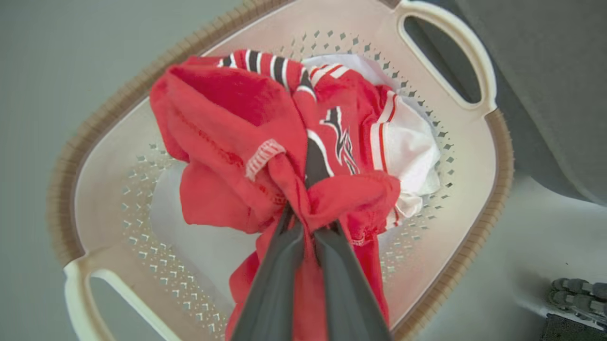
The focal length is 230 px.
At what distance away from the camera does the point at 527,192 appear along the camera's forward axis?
369 millimetres

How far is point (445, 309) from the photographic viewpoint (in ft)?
1.071

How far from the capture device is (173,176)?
0.219m

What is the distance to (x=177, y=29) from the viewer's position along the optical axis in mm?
297

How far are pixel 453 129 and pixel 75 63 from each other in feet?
1.454

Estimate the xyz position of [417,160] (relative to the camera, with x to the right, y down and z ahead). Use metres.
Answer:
(0.110, -0.019, 0.222)

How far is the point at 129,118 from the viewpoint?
0.151 meters

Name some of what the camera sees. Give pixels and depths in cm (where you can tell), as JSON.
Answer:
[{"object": "pale cloth", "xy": [203, 241], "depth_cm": 22.1}, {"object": "white basket", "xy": [441, 28]}, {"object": "red jersey", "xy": [227, 109]}]

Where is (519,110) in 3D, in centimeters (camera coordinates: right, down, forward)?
(25.8, -8.4, 26.5)

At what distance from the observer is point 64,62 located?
0.271 metres

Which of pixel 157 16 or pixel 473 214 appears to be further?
pixel 157 16

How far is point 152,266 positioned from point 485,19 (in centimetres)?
39.4

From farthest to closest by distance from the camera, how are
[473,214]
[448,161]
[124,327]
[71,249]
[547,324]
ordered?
[547,324], [124,327], [448,161], [473,214], [71,249]

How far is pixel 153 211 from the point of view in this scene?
0.682 feet

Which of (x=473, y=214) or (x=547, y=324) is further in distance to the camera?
(x=547, y=324)

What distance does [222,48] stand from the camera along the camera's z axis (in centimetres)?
16.8

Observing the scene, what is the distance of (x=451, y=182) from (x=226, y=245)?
232mm

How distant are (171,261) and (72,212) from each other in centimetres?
8.6
